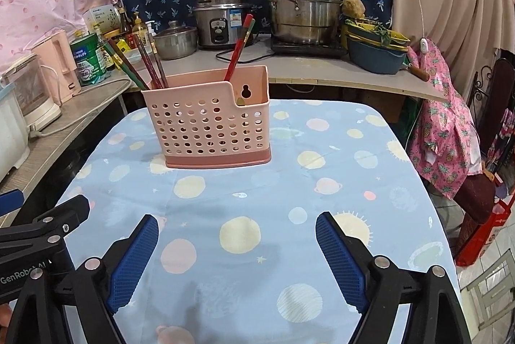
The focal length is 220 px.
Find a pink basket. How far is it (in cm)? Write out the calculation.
Position in the image: (203, 131)
Edges: (203, 71), (213, 168)
Span in the image = sqrt((213 - 203)**2 + (168 - 71)**2) = 98 px
True span ~ 16.1 cm
Distance = focal length * true span / span in the image = 220 * 16.1 / 98 = 36.1 cm
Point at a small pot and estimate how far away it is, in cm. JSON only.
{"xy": [177, 41], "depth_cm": 77.4}
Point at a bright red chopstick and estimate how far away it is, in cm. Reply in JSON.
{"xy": [247, 25], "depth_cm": 27.0}
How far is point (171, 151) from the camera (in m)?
0.369
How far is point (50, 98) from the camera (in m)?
0.498
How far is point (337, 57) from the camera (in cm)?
71.1
